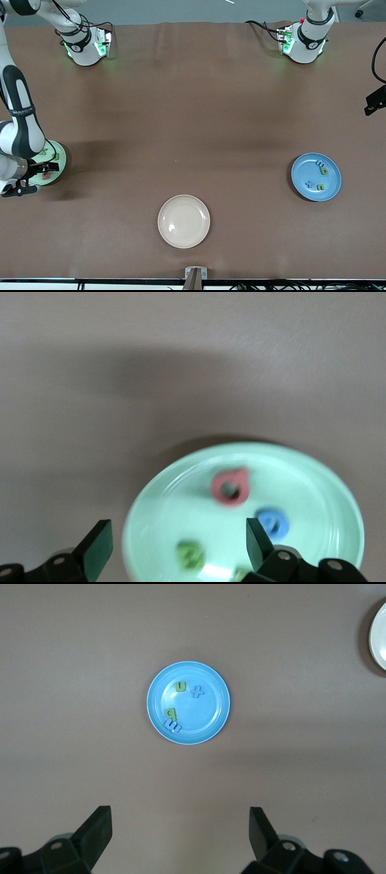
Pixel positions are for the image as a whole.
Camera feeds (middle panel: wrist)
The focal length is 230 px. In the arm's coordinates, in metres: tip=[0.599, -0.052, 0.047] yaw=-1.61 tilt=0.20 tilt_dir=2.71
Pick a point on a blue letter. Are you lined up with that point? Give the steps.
Blue letter: pixel (273, 521)
Going straight down, the gripper lands at: (186, 487)
Offset right in the image ≈ 0.080 m
Offset up in the image ≈ -0.035 m
Image right, in the arm's axes = (cos(yaw), sin(yaw)) = (cos(-1.61), sin(-1.61)) = (-0.039, -0.999)
Image up, in the arm's axes = (-sin(yaw), cos(yaw)) = (0.999, -0.039)
Move = offset right × image right + offset up × image up = 0.080 × (-0.039, -0.999) + (-0.035) × (0.999, -0.039) = (-0.038, -0.079) m
Target = tip + move = (0.599, -0.052) + (-0.038, -0.079) = (0.561, -0.131) m
Length of the move = √((-0.038)² + (-0.079)²) = 0.088 m
Lined up (within 0.02 m)? 0.088 ≥ 0.02, so no
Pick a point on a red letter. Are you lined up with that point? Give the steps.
Red letter: pixel (229, 487)
Going straight down, the gripper lands at: (186, 487)
Offset right in the image ≈ 0.039 m
Offset up in the image ≈ 0.005 m
Image right, in the arm's axes = (cos(yaw), sin(yaw)) = (cos(-1.61), sin(-1.61)) = (-0.039, -0.999)
Image up, in the arm's axes = (-sin(yaw), cos(yaw)) = (0.999, -0.039)
Move = offset right × image right + offset up × image up = 0.039 × (-0.039, -0.999) + 0.005 × (0.999, -0.039) = (0.003, -0.039) m
Target = tip + move = (0.599, -0.052) + (0.003, -0.039) = (0.602, -0.091) m
Length of the move = √(0.003² + (-0.039)²) = 0.039 m
Lined up (within 0.02 m)? 0.039 ≥ 0.02, so no
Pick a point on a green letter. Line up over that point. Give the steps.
Green letter: pixel (191, 555)
Going straight down, the gripper lands at: (186, 487)
Offset right in the image ≈ 0.004 m
Offset up in the image ≈ -0.077 m
Image right, in the arm's axes = (cos(yaw), sin(yaw)) = (cos(-1.61), sin(-1.61)) = (-0.039, -0.999)
Image up, in the arm's axes = (-sin(yaw), cos(yaw)) = (0.999, -0.039)
Move = offset right × image right + offset up × image up = 0.004 × (-0.039, -0.999) + (-0.077) × (0.999, -0.039) = (-0.077, -0.001) m
Target = tip + move = (0.599, -0.052) + (-0.077, -0.001) = (0.522, -0.053) m
Length of the move = √((-0.077)² + (-0.001)²) = 0.077 m
Lined up already (within 0.02 m)? 0.077 ≥ 0.02, so no
